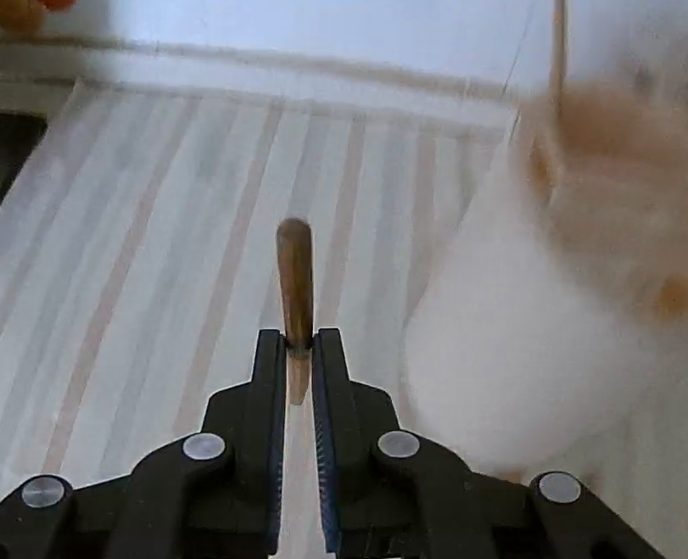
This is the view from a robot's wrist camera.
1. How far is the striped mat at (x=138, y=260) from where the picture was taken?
Approximately 36.8cm.
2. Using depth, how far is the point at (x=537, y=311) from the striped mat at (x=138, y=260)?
I get 29.0cm.
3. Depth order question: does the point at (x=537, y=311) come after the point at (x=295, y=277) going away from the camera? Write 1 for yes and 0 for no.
1
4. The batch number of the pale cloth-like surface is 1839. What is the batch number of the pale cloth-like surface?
1839
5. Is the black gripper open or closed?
It is closed on a slim brown object.
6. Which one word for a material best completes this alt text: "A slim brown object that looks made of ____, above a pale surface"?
Wood
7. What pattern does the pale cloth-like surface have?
It has long stripes in muted pinkish-brown and grey.
